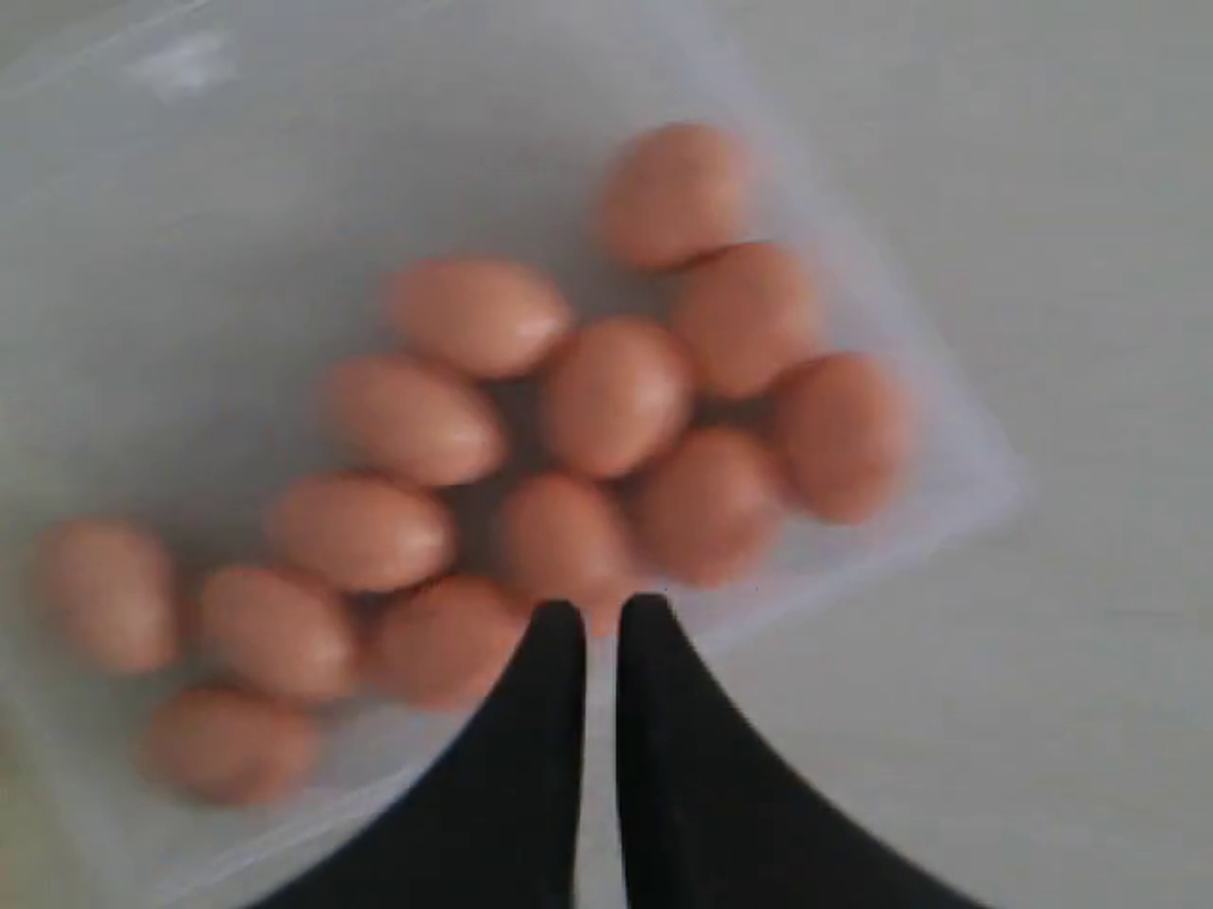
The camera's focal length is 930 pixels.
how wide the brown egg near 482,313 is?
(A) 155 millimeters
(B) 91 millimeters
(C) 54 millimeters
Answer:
C
